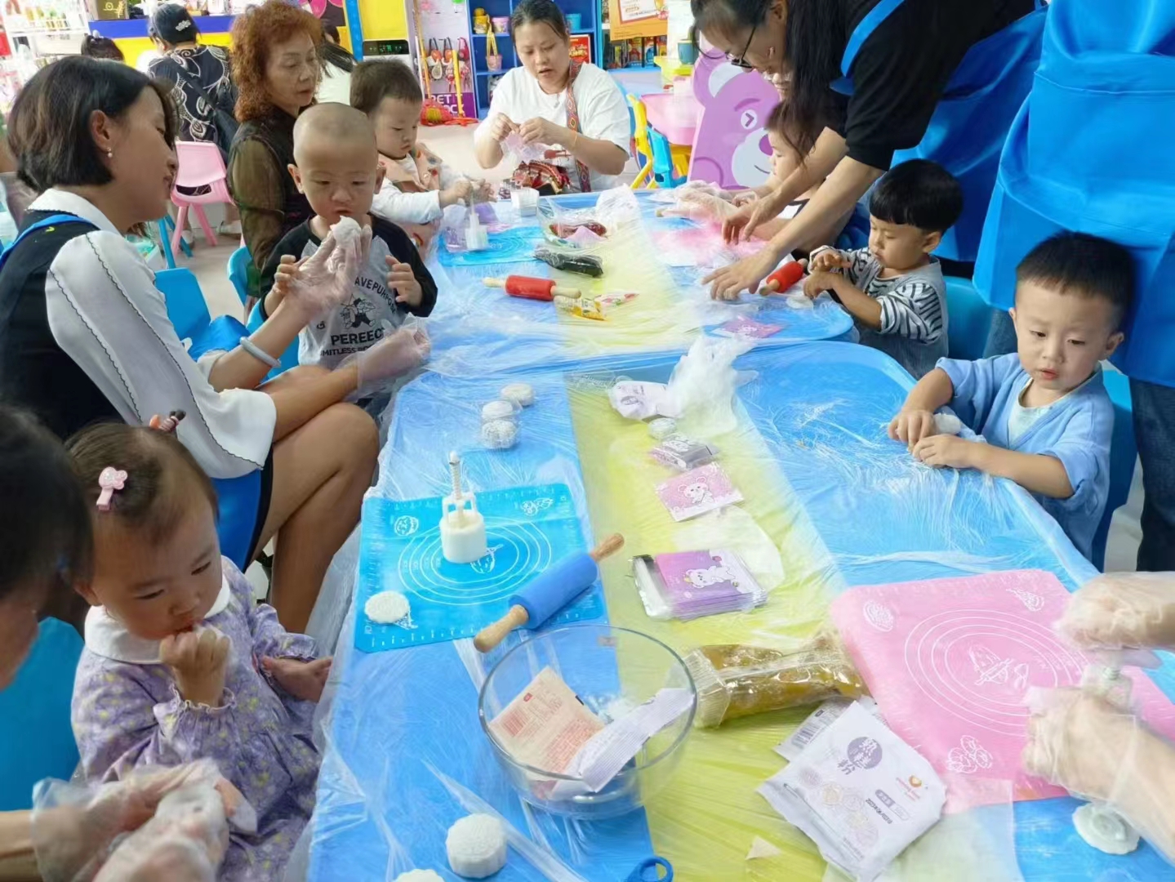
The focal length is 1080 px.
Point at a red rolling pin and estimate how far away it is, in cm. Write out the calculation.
Pixel: (532, 288)
Opposite edges: (482, 281), (582, 294)
Apparent span = √((582 − 482)² + (294 − 281)²) = 101 px
True span ≈ 18.9 cm
Distance = focal length × true span / apparent span = 1080 × 18.9 / 101 = 202.1 cm
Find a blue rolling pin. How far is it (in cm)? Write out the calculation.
Pixel: (548, 593)
Opposite edges: (475, 646), (623, 536)
Apparent span = √((623 − 475)² + (646 − 536)²) = 184 px
True span ≈ 20.8 cm
Distance = focal length × true span / apparent span = 1080 × 20.8 / 184 = 122.1 cm
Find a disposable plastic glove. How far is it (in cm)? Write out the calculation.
Pixel: (326, 270)
Opposite edges: (293, 305), (369, 227)
Apparent span = √((369 − 293)² + (305 − 227)²) = 109 px
True span ≈ 18.2 cm
Distance = focal length × true span / apparent span = 1080 × 18.2 / 109 = 180.3 cm
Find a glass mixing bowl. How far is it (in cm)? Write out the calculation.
Pixel: (607, 696)
Opposite edges: (575, 625), (612, 815)
Apparent span = √((612 − 575)² + (815 − 625)²) = 194 px
True span ≈ 20.5 cm
Distance = focal length × true span / apparent span = 1080 × 20.5 / 194 = 114.1 cm
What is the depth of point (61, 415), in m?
1.500
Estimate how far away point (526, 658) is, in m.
1.163
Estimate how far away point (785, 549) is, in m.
1.332
